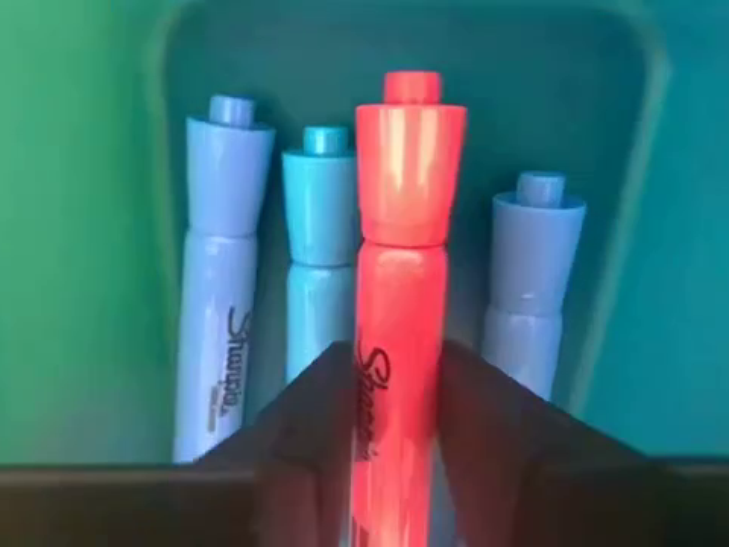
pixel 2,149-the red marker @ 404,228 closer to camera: The red marker @ 404,228.
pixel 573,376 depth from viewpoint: 12.3 centimeters.
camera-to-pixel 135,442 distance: 14.9 centimeters.
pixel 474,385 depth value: 8.2 centimeters.
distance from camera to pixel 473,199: 11.2 centimeters.
